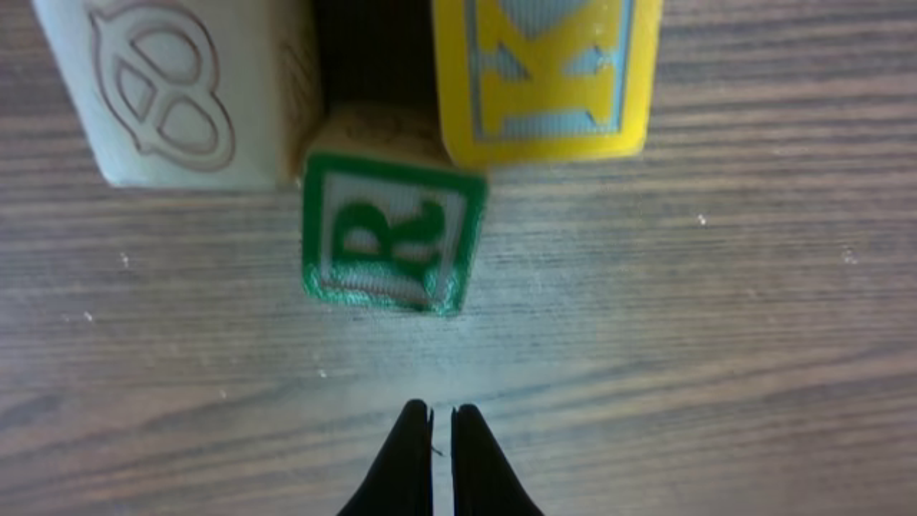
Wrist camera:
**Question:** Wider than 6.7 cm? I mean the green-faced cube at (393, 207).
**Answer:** Nope.

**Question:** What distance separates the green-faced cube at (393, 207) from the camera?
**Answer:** Somewhere near 7.6 cm.

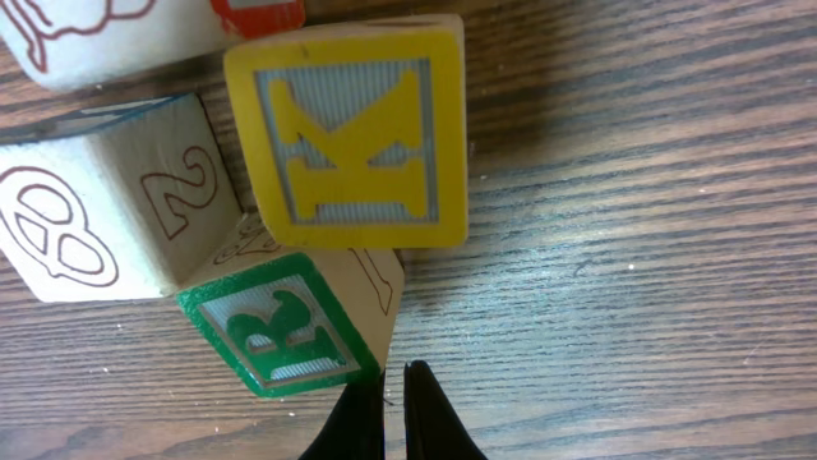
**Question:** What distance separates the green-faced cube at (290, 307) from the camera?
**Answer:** Somewhere near 7.2 cm.

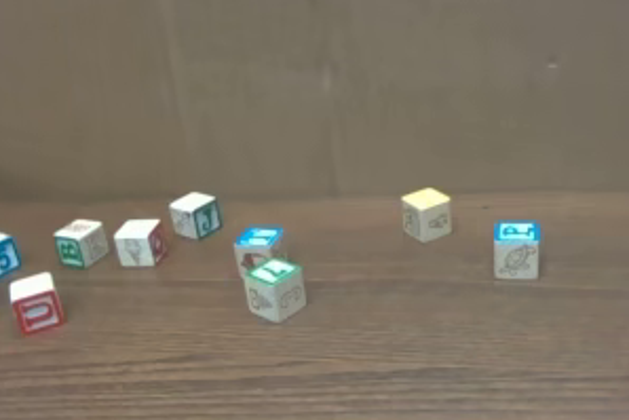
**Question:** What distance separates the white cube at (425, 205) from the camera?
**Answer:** Somewhere near 53.2 cm.

